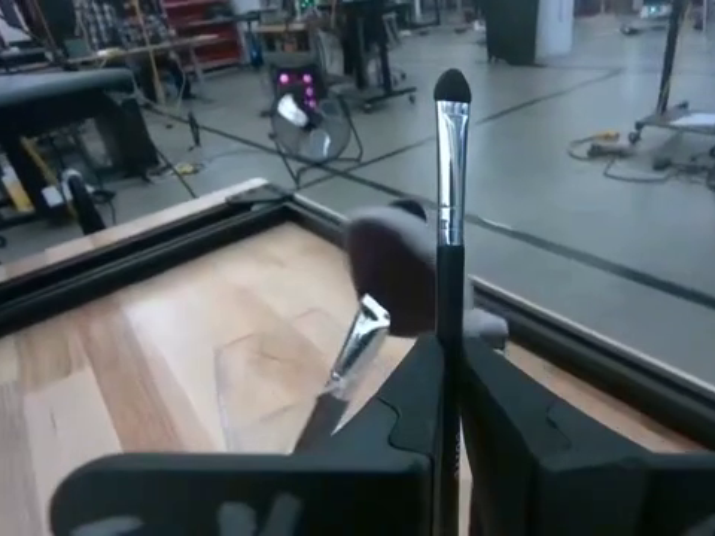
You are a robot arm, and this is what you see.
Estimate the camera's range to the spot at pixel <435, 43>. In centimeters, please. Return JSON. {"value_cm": 528}
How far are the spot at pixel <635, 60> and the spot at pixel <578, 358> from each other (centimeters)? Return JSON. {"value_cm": 496}
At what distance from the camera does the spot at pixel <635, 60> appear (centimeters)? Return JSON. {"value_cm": 417}
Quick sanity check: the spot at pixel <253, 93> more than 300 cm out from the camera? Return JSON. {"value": true}
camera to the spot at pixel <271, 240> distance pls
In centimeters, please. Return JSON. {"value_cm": 51}
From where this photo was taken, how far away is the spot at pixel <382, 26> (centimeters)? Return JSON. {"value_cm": 410}
